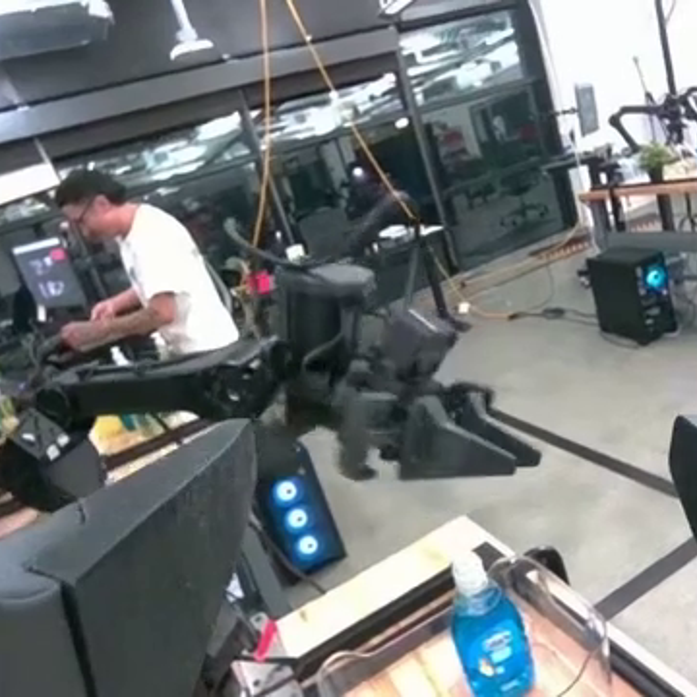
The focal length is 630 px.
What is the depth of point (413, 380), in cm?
47.3
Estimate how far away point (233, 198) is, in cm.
466.3
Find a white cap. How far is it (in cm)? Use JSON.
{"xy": [469, 568], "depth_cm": 61.0}
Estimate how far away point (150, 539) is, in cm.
7.0
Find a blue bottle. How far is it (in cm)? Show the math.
Position in the image: (490, 632)
Opposite edges: (454, 638), (519, 616)
Size in the image = sqrt((519 - 454)^2 + (638 - 616)^2) = 69 px
True size ≈ 6.6 cm
Distance from the camera = focal length * true size / size in the image = 630 * 6.6 / 69 = 60.3 cm
